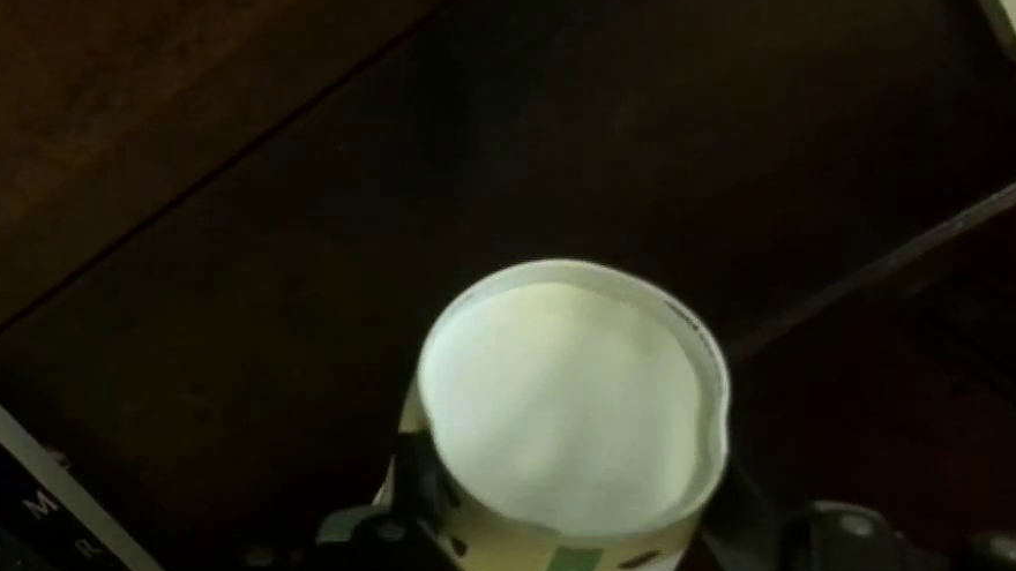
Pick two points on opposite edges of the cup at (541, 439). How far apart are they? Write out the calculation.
True span ≈ 5.5 cm
Edges: (416, 380), (700, 515)
Span in the image = √((700 - 416)² + (515 - 380)²) = 314 px
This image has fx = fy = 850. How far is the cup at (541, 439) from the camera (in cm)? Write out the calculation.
Distance = focal length · true span / span in the image = 850 · 5.5 / 314 = 14.9 cm
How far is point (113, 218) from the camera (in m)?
0.419
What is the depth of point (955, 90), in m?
0.393
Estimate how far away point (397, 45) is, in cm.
38.4
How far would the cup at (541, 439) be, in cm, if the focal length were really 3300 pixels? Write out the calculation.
Distance = focal length · true span / span in the image = 3300 · 5.5 / 314 = 57.8 cm
